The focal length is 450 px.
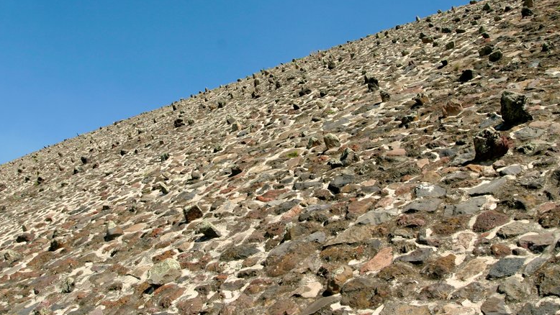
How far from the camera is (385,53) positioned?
55.1 feet

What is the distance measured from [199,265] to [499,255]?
4.11 m

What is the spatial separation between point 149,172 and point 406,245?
10.3 metres

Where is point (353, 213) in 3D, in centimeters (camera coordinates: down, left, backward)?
(79, -102, -631)

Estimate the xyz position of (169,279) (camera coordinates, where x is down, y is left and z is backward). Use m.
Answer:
(1.76, 1.59, -6.53)

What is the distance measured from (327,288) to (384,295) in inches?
26.2

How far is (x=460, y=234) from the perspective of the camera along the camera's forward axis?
16.2ft

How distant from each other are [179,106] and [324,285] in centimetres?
2148

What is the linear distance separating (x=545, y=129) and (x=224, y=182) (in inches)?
249

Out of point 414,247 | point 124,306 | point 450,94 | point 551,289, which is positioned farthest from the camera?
point 450,94

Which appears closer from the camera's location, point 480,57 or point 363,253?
point 363,253

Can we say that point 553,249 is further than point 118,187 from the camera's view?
No

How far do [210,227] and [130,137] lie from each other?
49.9 feet

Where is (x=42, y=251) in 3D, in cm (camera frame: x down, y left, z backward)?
(205, 516, -990)

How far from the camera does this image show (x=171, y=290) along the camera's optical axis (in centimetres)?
619

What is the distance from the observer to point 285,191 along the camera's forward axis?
27.0ft

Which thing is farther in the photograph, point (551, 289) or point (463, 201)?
point (463, 201)

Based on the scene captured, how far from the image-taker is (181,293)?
6059mm

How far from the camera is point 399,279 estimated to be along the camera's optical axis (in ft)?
15.2

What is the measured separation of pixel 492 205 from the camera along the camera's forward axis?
17.1 feet

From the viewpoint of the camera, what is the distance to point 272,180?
356 inches

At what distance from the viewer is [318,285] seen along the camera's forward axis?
5115 mm

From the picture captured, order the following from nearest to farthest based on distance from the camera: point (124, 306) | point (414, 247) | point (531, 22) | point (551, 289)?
point (551, 289), point (414, 247), point (124, 306), point (531, 22)
